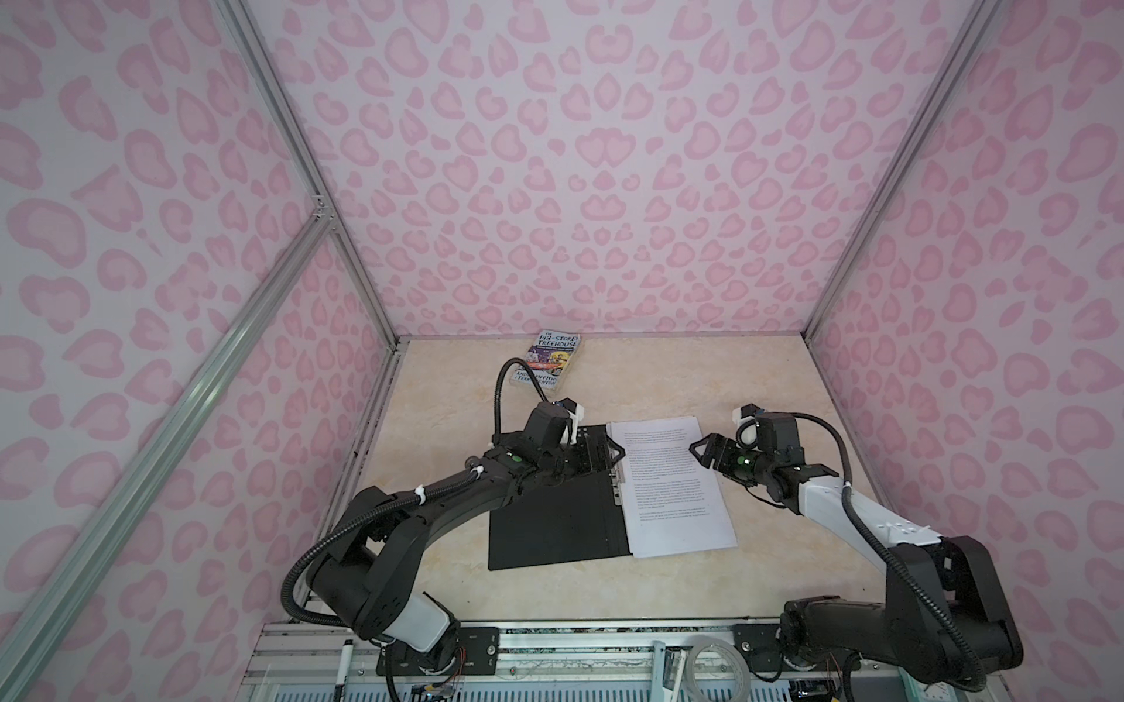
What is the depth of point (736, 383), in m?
1.13
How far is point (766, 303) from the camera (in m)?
1.19
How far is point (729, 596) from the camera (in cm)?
81.1
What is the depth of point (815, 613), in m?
0.63
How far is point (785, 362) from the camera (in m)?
1.18
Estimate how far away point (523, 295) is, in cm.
116.6
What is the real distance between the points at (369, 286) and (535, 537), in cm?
74.8
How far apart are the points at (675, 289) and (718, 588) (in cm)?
71.2
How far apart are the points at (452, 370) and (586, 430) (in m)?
0.41
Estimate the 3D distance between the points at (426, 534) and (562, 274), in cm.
79.6
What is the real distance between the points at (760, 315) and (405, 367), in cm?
98.7
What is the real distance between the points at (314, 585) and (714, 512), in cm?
71.7
